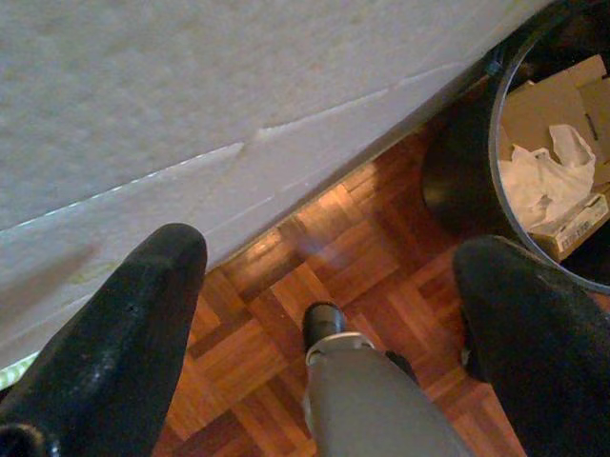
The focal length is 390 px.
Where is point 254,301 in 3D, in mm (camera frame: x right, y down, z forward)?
(-81, 119, 624)

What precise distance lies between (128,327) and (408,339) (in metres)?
0.637

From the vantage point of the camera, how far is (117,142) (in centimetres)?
8.3

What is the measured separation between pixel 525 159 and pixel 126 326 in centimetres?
53.0

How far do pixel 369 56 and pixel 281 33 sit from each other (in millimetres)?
62

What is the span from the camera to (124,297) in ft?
0.220

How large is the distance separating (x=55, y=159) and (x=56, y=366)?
4.1cm

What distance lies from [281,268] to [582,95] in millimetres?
463

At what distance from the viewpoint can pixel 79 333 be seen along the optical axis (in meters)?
0.061

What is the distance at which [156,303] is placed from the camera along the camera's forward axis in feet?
0.229

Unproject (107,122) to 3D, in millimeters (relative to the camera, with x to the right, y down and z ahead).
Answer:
(-40, -21, 77)

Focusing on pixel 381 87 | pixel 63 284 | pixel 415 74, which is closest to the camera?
pixel 63 284

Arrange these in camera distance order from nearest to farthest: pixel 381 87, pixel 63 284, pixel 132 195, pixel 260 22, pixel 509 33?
pixel 260 22 → pixel 132 195 → pixel 63 284 → pixel 381 87 → pixel 509 33

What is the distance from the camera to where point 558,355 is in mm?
64

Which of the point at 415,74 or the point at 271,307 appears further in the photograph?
the point at 271,307

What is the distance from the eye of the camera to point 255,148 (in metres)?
0.149

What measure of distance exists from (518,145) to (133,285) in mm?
526

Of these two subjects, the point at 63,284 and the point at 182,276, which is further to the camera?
the point at 63,284

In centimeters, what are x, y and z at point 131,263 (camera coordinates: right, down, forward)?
(-3.5, 0.7, 7.8)

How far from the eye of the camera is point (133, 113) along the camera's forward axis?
8.0 cm

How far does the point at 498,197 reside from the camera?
34.9 centimetres

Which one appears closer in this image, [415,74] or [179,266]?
[179,266]

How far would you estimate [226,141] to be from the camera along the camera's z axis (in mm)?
122
